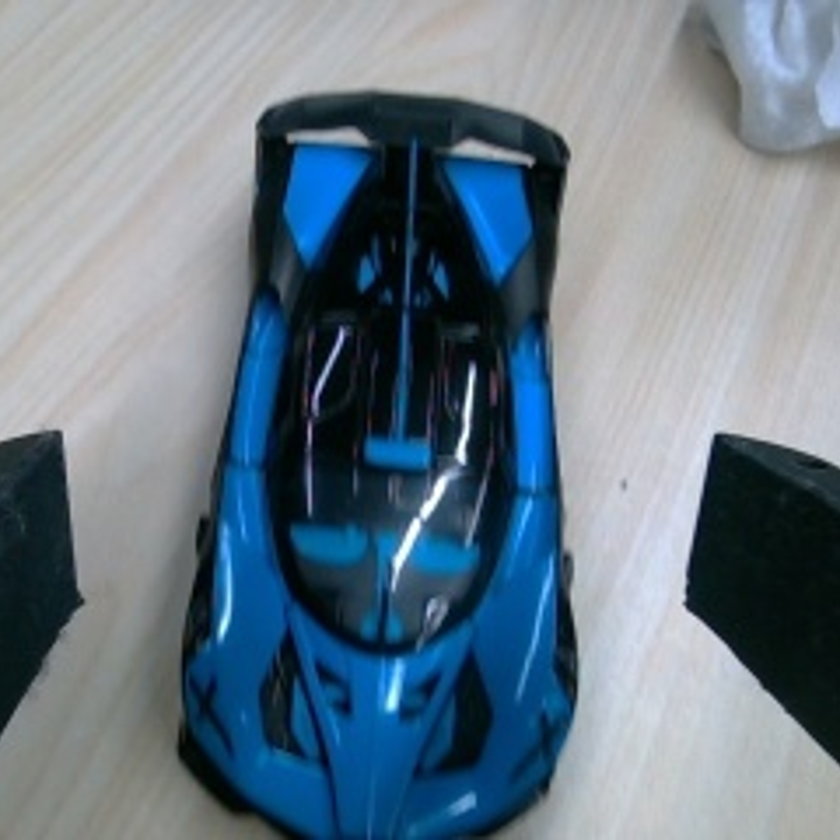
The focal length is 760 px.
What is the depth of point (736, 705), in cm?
14.7
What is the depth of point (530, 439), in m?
0.143
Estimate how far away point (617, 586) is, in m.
0.157
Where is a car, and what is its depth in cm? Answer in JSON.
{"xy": [379, 642], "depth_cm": 12.8}
